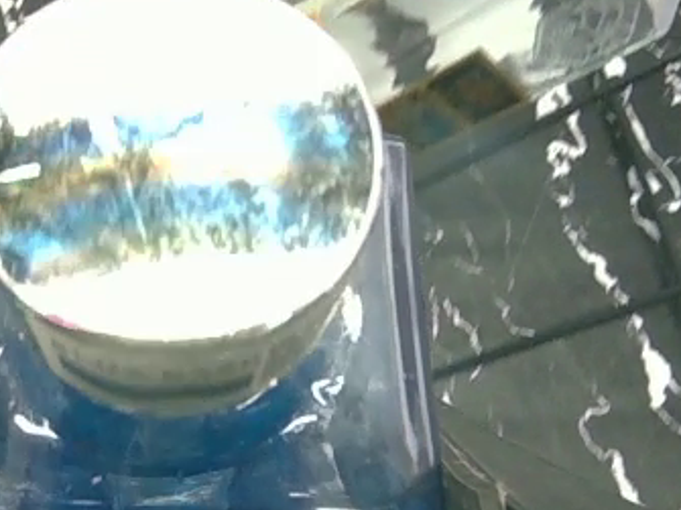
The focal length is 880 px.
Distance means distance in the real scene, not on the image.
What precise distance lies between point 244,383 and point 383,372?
2.4 cm

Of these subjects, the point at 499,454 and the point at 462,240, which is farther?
the point at 462,240

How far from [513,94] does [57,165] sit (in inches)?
12.33

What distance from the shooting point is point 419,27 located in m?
0.370

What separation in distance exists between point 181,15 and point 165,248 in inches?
0.99

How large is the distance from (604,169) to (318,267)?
0.441 meters

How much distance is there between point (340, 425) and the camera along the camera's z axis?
103mm

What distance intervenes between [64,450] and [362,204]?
0.045 meters

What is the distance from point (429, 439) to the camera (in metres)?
0.106

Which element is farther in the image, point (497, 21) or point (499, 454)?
point (497, 21)

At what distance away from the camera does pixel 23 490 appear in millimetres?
93

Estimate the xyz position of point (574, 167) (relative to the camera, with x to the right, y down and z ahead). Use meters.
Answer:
(0.120, -0.046, 0.491)

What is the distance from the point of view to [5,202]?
0.074 meters

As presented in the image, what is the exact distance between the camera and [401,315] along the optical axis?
0.111 metres

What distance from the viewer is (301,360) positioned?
0.103 metres

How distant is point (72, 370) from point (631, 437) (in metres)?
0.377

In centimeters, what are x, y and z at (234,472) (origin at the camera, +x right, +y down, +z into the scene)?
(-1.2, 2.5, 9.9)

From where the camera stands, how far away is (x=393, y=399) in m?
0.106

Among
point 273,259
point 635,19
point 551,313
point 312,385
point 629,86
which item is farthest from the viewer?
point 629,86

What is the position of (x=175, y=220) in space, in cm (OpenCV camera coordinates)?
(-1.5, -0.3, 7.6)

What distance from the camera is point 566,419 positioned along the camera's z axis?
0.420 meters

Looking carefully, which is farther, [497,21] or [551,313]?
[551,313]

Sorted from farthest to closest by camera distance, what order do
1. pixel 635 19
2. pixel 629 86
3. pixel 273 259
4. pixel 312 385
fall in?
1. pixel 629 86
2. pixel 635 19
3. pixel 312 385
4. pixel 273 259
